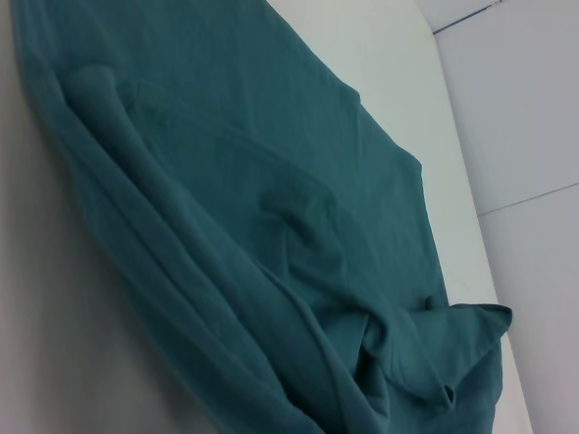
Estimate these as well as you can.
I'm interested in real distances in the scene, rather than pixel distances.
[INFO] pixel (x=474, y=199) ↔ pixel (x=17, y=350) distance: 91 centimeters
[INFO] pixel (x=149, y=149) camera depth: 28 centimeters
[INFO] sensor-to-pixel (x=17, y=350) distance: 19 centimeters
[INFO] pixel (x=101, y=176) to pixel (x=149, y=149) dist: 5 centimeters
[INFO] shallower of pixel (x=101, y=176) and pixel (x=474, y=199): Pixel (x=101, y=176)
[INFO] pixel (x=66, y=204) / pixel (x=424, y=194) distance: 55 centimeters
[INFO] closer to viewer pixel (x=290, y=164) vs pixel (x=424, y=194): Pixel (x=290, y=164)
